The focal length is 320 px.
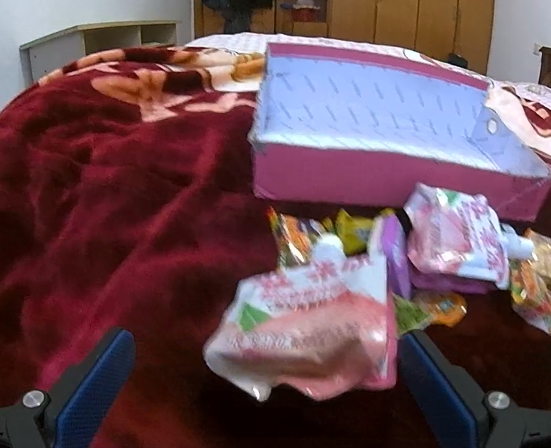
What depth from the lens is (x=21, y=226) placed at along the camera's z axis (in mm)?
213

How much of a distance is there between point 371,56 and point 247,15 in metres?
3.236

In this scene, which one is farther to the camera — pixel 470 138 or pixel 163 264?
pixel 470 138

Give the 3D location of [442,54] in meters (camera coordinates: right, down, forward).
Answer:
(1.573, -1.603, 2.393)

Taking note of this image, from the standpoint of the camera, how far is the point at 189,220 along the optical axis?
0.721ft

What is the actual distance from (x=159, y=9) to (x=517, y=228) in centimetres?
294.7

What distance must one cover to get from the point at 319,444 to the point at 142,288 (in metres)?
0.126

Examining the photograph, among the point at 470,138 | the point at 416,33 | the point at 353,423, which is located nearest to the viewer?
the point at 353,423

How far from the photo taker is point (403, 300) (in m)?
0.152

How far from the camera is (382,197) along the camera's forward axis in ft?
0.761

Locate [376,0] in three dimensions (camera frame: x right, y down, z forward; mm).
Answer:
(908, -1990, 2227)

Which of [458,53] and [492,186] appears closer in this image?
[492,186]

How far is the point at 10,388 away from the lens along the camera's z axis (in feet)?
0.460

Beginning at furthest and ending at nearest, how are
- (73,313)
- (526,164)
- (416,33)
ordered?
(416,33) > (526,164) > (73,313)

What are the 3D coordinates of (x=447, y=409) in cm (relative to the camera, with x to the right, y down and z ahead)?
(4.8, 5.0, 6.8)

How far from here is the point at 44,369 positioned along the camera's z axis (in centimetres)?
15.5

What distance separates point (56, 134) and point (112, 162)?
0.300ft

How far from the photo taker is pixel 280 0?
2718 mm

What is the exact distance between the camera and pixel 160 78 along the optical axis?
0.401 m

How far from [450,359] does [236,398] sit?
11.4 centimetres

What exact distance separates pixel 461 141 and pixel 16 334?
50.8 cm

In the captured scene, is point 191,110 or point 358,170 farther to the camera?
point 191,110

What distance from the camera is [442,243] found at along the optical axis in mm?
178
